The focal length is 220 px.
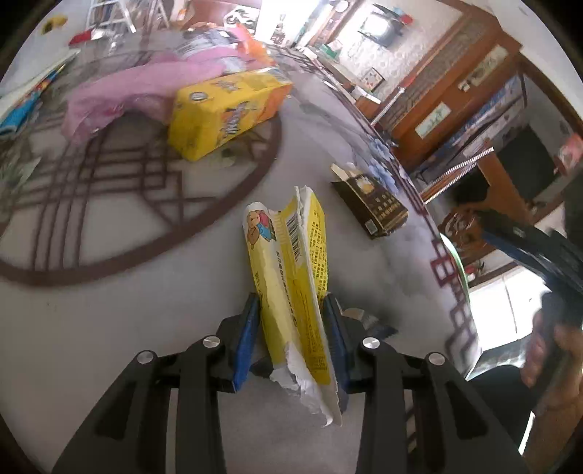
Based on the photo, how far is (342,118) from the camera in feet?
1.086

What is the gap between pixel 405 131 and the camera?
197.9 cm

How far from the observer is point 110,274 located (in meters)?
0.100

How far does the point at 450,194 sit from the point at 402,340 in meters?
3.461

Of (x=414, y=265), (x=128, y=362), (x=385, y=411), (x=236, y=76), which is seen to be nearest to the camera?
(x=385, y=411)

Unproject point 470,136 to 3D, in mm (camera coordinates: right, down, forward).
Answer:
(2052, -1246, 1728)

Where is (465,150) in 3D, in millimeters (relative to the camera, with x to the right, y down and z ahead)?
(2163, -1186, 1972)

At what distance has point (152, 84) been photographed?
4.12 inches

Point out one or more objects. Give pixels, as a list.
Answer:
- crumpled pink plastic bag [120, 95]

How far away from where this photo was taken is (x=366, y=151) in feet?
1.005

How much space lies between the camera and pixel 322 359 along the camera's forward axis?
9.9cm

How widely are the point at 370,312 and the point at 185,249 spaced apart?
0.479 ft

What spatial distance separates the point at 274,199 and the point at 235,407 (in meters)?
0.152

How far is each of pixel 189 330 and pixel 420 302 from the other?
0.216 m

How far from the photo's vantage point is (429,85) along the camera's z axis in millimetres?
1524

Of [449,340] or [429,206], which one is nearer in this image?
[449,340]

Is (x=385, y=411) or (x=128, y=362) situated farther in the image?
(x=128, y=362)

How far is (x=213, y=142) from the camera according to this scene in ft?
0.534
